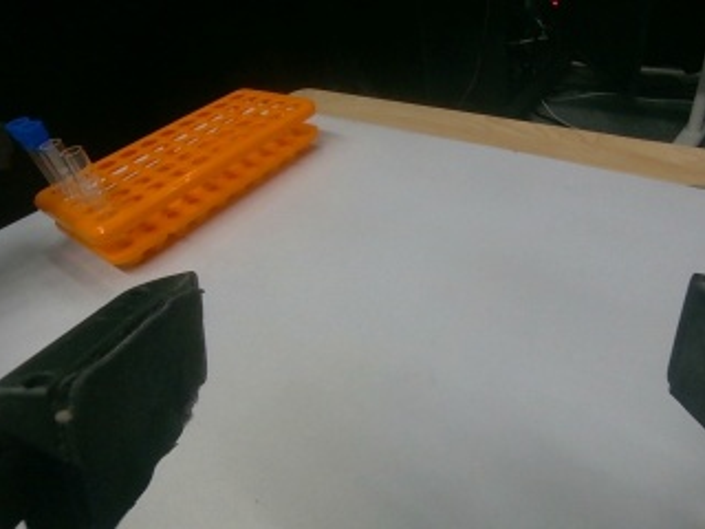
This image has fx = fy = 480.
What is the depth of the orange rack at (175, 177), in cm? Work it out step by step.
True size ≈ 23.8 cm
Opposite edges: (73, 236), (312, 108)
Apparent size = √((312 - 73)² + (236 - 108)²) = 271 px
Distance from the camera = focal length × true size / apparent size = 480 × 23.8 / 271 = 42.2 cm
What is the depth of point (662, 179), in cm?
40.0
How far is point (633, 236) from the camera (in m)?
0.324
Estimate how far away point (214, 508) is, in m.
0.228
